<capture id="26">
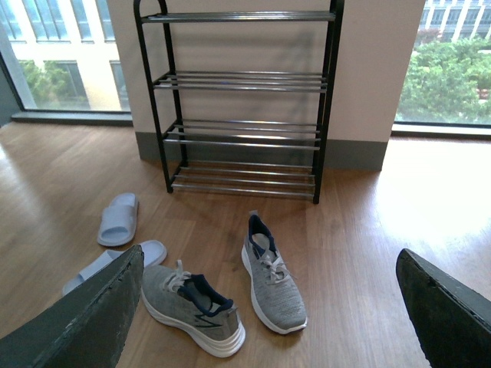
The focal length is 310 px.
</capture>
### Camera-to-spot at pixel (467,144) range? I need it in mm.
1326 millimeters

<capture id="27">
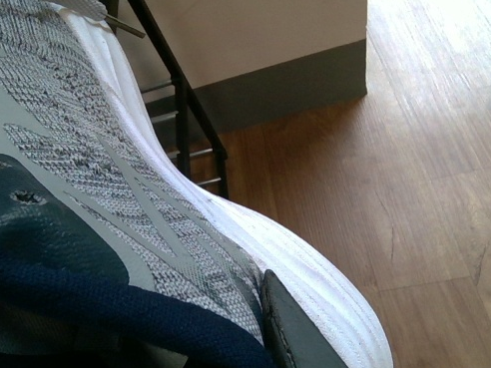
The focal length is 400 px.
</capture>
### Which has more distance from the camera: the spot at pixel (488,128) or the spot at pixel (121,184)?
the spot at pixel (488,128)

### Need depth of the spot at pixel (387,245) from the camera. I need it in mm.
595 millimeters

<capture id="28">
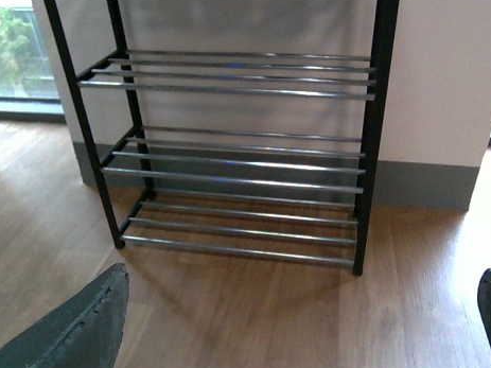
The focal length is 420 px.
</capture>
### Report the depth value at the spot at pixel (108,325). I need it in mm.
88 millimeters

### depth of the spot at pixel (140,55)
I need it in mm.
876 millimeters

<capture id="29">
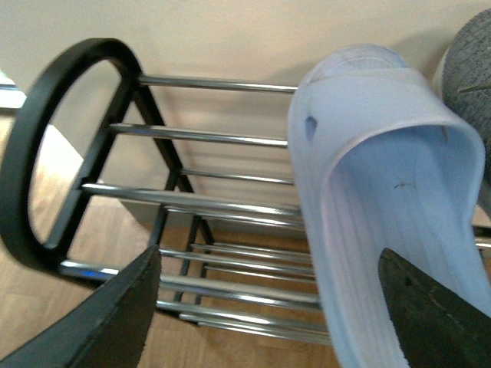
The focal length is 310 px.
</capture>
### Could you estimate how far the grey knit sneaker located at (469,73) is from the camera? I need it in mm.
188 millimeters

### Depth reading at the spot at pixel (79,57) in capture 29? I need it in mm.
186 millimeters

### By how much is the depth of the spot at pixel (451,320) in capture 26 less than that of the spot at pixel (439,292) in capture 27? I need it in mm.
480 millimeters

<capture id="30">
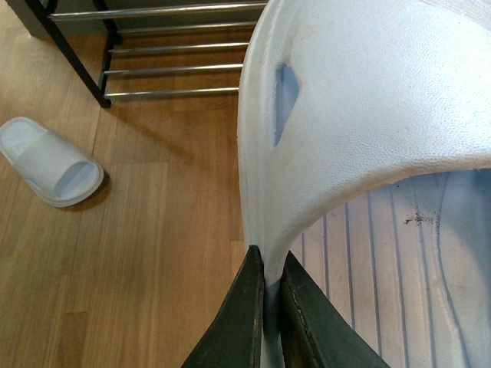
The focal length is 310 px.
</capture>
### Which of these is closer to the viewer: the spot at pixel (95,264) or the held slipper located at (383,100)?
the held slipper located at (383,100)

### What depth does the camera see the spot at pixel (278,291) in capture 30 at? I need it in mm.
79 millimeters

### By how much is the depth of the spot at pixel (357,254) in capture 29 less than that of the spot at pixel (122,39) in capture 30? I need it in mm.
580 millimeters

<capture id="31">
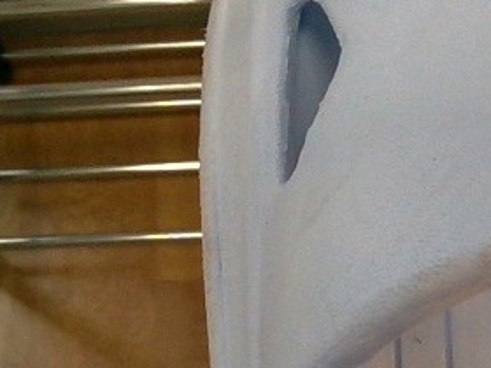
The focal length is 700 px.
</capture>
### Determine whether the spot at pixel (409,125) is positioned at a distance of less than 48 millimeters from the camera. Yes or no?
no

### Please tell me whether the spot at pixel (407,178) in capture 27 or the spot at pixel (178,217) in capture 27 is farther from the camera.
the spot at pixel (407,178) in capture 27

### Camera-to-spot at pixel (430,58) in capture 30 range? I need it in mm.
69 millimeters

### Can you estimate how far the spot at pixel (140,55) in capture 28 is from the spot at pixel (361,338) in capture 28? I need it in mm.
688 millimeters

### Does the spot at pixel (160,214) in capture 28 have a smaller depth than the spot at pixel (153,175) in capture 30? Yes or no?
no

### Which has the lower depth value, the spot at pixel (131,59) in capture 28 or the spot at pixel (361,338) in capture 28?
the spot at pixel (361,338) in capture 28

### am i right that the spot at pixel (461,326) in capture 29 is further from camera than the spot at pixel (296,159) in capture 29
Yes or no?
no

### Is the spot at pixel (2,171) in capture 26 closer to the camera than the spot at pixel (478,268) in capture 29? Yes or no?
no

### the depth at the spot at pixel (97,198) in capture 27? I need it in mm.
86 millimeters

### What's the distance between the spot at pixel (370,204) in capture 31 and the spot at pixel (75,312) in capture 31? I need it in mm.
556 millimeters

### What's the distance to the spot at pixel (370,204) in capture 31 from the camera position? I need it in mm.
74 millimeters

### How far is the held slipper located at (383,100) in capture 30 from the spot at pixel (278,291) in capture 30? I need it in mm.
53 millimeters

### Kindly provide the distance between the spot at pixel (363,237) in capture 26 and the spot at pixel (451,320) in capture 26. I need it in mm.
820 millimeters

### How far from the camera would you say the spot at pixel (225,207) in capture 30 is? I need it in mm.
590 millimeters

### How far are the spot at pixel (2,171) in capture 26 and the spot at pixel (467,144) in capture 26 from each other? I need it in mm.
1917 millimeters

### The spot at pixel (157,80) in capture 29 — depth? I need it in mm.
260 millimeters

